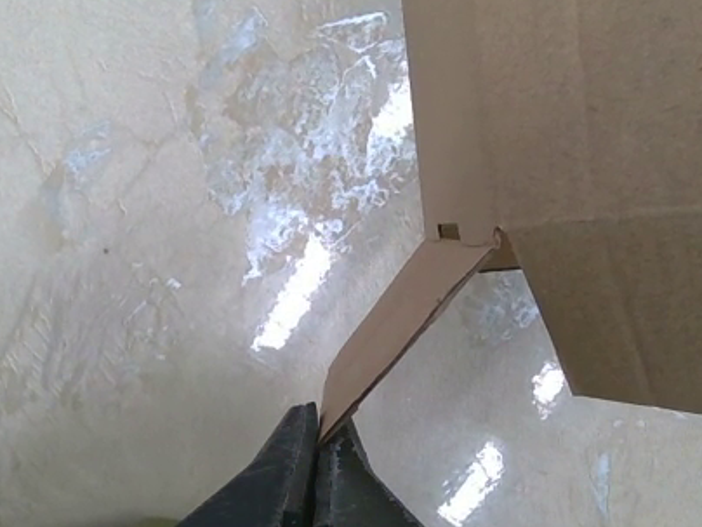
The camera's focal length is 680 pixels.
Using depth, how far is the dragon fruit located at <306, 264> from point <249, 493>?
Not in frame
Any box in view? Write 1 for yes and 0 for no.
1
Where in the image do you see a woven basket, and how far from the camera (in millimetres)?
Not in this picture
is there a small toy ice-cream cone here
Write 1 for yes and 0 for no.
0
